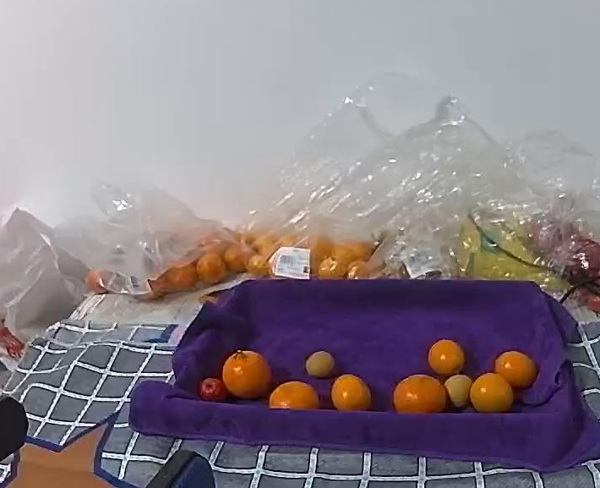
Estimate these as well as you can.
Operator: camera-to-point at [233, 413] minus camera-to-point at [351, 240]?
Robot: Approx. -24.2cm
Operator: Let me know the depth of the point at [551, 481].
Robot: Approx. 30.5cm
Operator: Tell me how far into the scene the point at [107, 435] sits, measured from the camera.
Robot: Approx. 44.0cm
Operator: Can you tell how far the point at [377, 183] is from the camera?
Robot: Approx. 63.3cm
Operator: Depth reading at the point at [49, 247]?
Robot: Approx. 75.0cm
